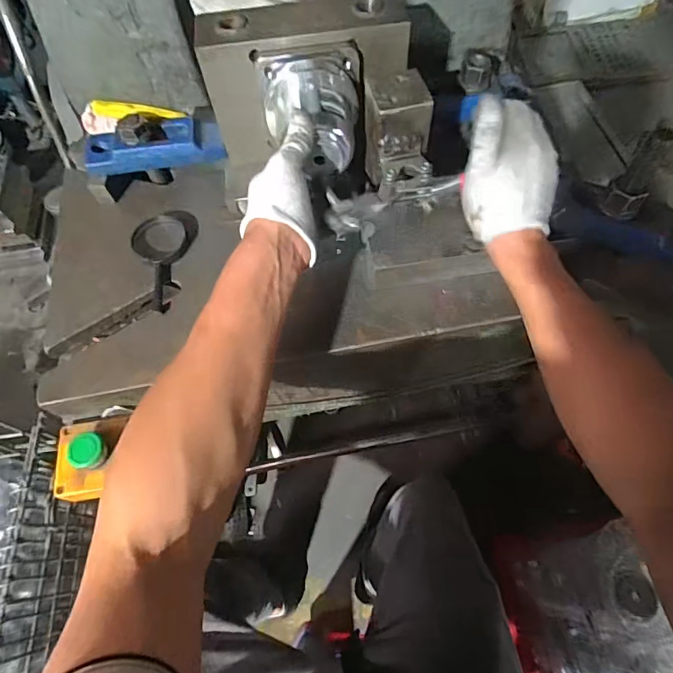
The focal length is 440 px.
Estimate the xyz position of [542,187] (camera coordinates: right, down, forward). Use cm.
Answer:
(17.1, -12.4, 36.7)

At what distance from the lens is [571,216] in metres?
0.435

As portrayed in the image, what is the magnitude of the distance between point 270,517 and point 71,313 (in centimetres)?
78.2

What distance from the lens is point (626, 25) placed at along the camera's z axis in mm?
1662

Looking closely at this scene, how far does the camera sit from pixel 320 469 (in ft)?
3.672

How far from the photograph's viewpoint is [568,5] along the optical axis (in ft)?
5.405

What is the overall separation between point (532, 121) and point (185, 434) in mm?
354

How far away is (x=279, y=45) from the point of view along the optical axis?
0.410 m

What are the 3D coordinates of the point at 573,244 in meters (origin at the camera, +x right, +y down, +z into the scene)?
(0.237, -0.092, 0.442)

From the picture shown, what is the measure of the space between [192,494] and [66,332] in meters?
0.289

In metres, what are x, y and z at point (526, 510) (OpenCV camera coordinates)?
(0.476, 0.435, 1.104)

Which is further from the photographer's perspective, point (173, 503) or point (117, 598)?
point (173, 503)

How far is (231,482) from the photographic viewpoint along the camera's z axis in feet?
0.993

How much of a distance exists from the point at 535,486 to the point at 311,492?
0.549 m

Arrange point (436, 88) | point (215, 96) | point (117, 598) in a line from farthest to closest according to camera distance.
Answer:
1. point (436, 88)
2. point (215, 96)
3. point (117, 598)

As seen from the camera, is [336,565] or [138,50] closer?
[138,50]

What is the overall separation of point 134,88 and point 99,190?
15.6 cm

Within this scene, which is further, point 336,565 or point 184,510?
point 336,565

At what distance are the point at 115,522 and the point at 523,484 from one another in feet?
3.481

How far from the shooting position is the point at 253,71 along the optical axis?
1.365 feet

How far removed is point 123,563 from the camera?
246mm

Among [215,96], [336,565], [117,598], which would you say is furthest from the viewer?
[336,565]

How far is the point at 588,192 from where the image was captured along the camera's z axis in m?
0.421
